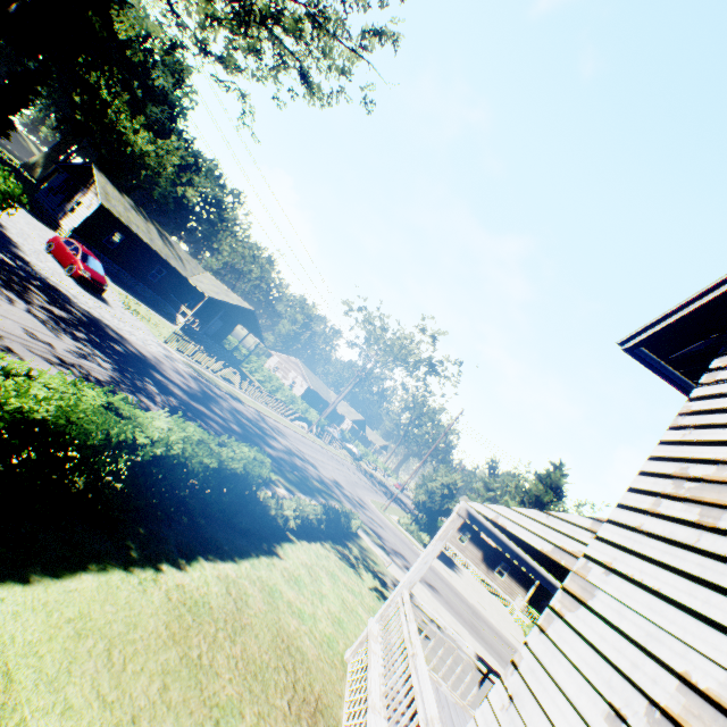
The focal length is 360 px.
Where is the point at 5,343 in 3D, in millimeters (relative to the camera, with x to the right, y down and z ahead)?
(-8920, -495, 9047)

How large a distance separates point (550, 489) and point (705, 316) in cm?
5678

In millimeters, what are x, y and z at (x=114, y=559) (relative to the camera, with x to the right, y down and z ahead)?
(-3979, 3127, 5801)

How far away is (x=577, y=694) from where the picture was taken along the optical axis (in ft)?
10.1

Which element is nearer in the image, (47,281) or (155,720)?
(155,720)

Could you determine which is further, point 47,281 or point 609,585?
point 47,281

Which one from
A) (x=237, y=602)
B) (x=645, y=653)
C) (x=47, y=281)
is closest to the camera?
(x=645, y=653)

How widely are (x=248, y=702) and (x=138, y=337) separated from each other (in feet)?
62.9

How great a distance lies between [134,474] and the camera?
249 inches

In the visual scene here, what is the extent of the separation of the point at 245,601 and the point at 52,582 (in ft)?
12.0

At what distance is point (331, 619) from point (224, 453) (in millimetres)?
5164

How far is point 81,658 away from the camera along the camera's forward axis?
166 inches

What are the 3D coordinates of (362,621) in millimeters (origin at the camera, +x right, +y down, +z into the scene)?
(-16, 7482, 10523)

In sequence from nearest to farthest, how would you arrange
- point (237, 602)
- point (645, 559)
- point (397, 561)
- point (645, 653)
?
point (645, 653), point (645, 559), point (237, 602), point (397, 561)

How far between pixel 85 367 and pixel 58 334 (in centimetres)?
187

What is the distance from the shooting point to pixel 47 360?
992 centimetres

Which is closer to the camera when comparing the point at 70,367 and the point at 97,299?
the point at 70,367

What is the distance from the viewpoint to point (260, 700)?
18.3 feet

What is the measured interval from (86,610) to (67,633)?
0.42 metres

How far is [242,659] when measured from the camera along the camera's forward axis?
5992 mm

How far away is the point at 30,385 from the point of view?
5.05 metres

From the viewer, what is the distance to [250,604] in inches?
290

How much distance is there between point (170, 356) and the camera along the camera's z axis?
22.3 meters
